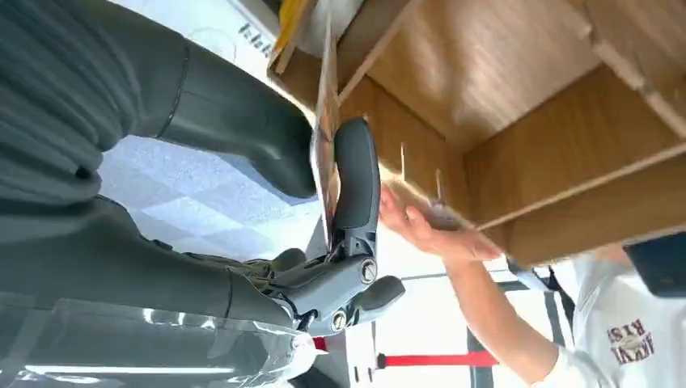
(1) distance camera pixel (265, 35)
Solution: 7.7 inches.
